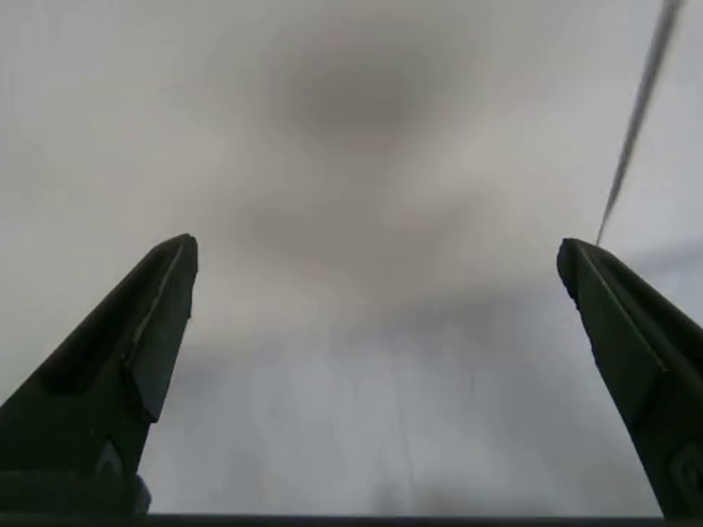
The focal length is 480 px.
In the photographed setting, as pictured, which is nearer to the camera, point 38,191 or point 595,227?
point 38,191

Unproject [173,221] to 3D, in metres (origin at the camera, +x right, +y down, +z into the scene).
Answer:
(-0.086, -0.020, 0.230)

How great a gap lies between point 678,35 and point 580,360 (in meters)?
0.51

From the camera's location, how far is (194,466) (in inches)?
31.70

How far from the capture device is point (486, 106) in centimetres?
18.0

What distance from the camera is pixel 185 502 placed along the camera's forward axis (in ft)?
2.61

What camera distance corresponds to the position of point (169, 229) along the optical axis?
23.8cm

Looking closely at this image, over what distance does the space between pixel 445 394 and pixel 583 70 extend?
54.6cm

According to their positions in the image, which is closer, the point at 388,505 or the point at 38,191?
the point at 38,191

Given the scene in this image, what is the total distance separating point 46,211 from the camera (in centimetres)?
19.9

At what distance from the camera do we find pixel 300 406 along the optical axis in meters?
0.74

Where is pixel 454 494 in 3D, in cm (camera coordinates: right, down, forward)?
(13.4, 29.9, 62.1)

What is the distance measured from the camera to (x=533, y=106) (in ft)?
0.60

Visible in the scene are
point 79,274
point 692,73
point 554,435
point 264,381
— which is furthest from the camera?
point 264,381

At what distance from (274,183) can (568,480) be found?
21.48 inches

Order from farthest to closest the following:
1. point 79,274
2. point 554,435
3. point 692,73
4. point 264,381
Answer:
point 264,381 > point 554,435 > point 79,274 > point 692,73

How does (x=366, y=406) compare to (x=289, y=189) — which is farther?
(x=366, y=406)

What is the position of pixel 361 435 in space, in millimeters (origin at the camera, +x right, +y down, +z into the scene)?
(14, 248, 691)

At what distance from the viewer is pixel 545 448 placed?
587 mm

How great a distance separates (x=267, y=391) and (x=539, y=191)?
615mm

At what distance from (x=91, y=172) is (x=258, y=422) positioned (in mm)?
649

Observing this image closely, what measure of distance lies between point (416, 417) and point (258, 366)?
27.6 centimetres

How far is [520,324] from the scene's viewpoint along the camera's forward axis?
24.75 inches
